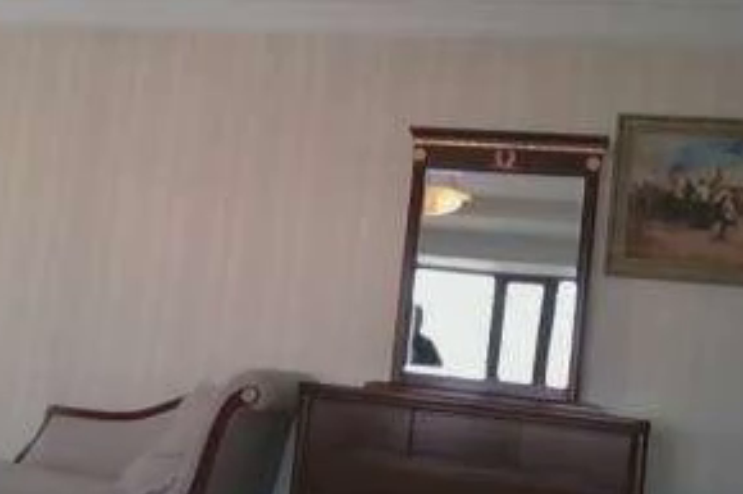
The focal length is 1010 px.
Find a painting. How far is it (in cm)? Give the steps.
Pixel: (716, 200)
Edge pixels: (722, 283), (734, 120)
Size in the image = sqrt((734 - 722)^2 + (283 - 120)^2) = 163 px
Actual size ≈ 59.3 cm
Depth = focal length * actual size / size in the image = 1010 * 59.3 / 163 = 367.4 cm
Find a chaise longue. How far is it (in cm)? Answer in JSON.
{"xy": [195, 456], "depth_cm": 324.1}
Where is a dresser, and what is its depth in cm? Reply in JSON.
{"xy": [503, 477], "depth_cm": 324.2}
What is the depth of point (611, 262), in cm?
368.1
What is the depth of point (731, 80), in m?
3.65
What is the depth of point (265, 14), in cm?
412.1
